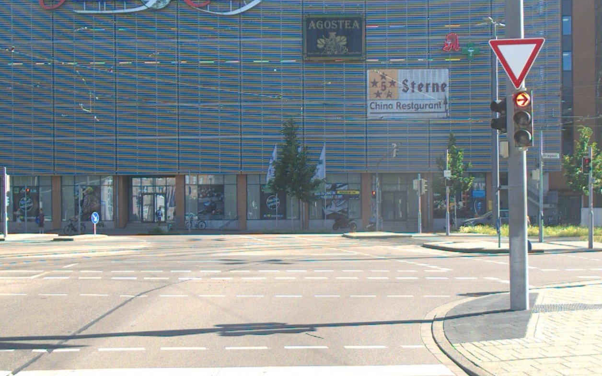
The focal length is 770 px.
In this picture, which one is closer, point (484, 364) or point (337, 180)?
point (484, 364)

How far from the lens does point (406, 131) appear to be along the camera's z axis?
218ft

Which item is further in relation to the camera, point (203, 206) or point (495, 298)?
point (203, 206)

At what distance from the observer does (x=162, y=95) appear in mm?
66543

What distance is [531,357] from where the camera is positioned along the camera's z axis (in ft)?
26.1

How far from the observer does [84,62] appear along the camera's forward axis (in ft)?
218

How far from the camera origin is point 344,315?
11610 millimetres

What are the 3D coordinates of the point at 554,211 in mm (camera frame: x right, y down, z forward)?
(22153, 1977, 68106)

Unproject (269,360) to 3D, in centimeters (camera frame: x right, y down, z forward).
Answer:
(-33, 172, 801)

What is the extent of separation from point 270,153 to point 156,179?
1075cm

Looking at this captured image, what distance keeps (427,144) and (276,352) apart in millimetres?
59372

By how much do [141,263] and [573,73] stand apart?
6083cm

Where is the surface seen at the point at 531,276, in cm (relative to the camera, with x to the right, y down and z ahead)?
(533, 195, 1798)

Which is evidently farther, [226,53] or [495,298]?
[226,53]

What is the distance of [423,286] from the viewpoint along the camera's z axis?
15.8 meters

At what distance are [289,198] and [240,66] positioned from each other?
11527 millimetres

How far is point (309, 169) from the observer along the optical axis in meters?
57.1

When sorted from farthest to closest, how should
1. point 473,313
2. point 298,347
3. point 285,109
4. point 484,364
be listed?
point 285,109 → point 473,313 → point 298,347 → point 484,364

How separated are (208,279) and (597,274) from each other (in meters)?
9.25

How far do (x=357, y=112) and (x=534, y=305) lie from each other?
180ft

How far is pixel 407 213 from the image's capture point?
227 ft

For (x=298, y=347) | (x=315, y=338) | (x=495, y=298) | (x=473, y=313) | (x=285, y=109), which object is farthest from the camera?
(x=285, y=109)

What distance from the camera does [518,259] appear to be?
22.6m
